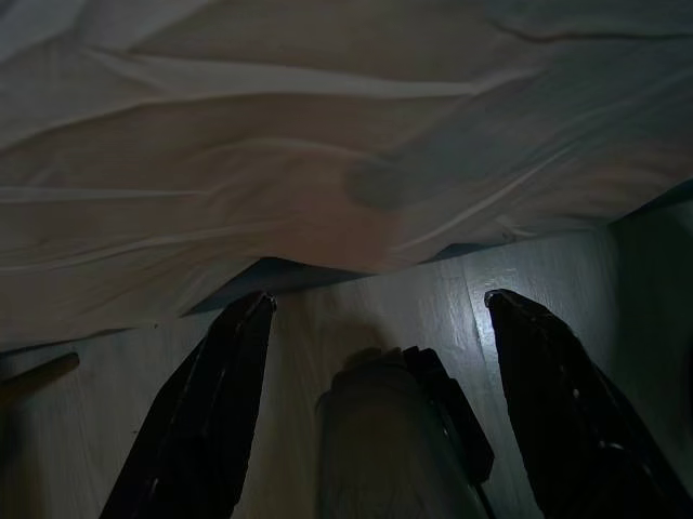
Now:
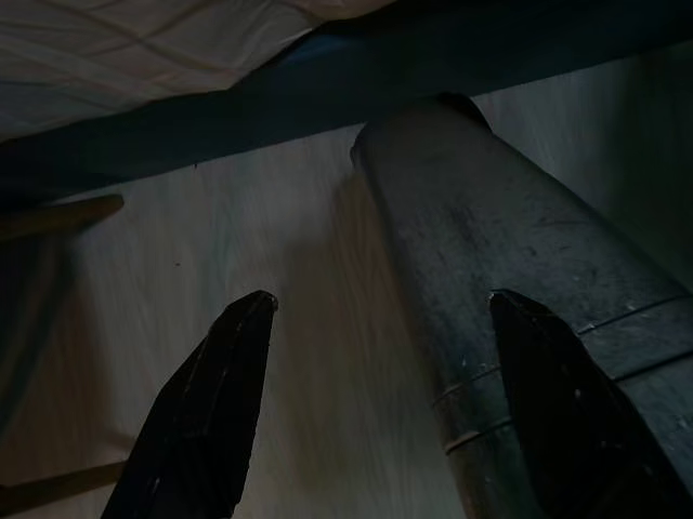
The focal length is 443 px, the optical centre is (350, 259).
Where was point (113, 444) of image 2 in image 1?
out of view
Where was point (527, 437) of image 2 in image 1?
on the gripper
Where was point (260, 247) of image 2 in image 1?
hidden
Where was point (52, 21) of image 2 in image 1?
out of view
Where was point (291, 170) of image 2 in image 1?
hidden
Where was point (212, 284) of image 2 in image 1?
hidden
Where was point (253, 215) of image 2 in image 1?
hidden
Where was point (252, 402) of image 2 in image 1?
on the gripper
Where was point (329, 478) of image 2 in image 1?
out of view
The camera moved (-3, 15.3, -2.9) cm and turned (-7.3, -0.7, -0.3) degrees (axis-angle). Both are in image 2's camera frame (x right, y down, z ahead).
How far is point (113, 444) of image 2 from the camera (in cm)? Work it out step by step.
Match in image 1: out of view, so can't triangulate
Depth by eye ≈ 56.1 cm
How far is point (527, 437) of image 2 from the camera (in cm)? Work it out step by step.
Match in image 1: it moves with the camera, so can't triangulate
Depth by eye ≈ 8.9 cm
